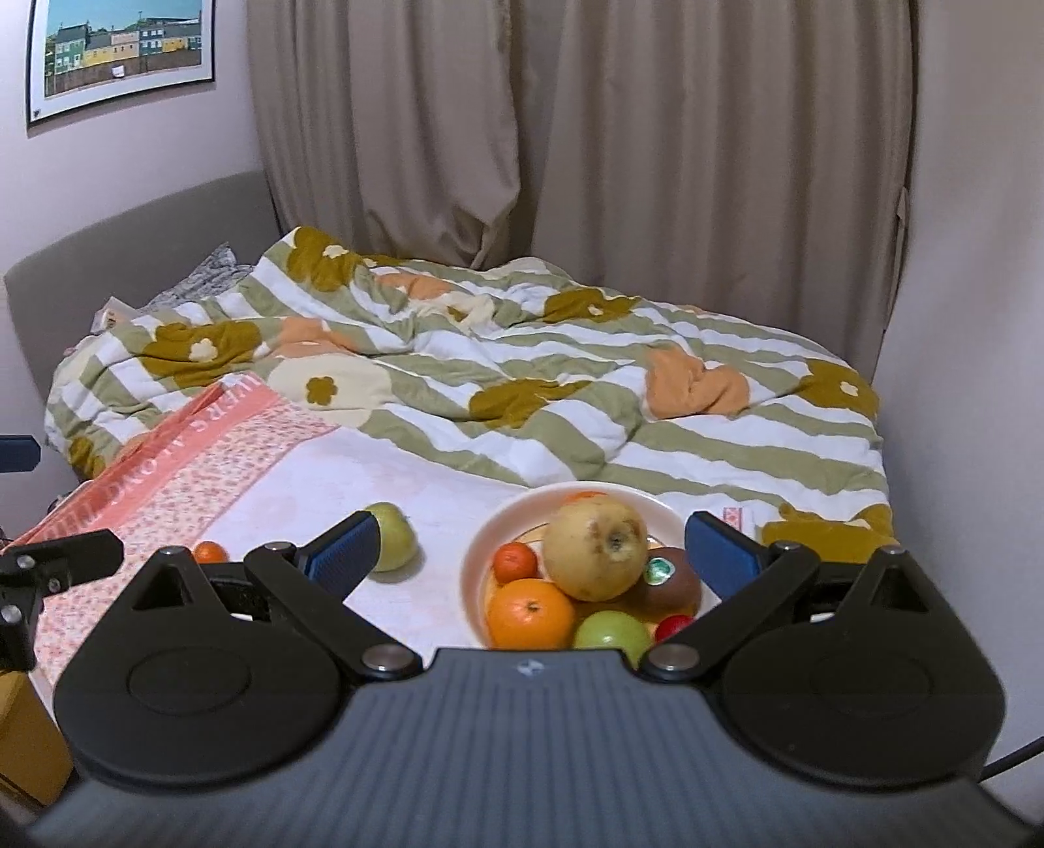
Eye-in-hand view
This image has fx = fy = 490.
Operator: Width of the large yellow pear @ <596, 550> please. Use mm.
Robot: I'd say 70 mm.
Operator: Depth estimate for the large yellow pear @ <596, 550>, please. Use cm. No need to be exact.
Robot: 29 cm from the camera.
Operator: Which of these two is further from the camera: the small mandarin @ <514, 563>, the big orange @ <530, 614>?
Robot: The small mandarin is the farther one.
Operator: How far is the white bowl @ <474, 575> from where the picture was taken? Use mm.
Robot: Estimated at 347 mm.
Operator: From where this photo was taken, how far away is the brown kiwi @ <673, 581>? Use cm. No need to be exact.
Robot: It's 31 cm away.
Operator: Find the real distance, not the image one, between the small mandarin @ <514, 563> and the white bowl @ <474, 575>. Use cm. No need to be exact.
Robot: Straight line: 3 cm.
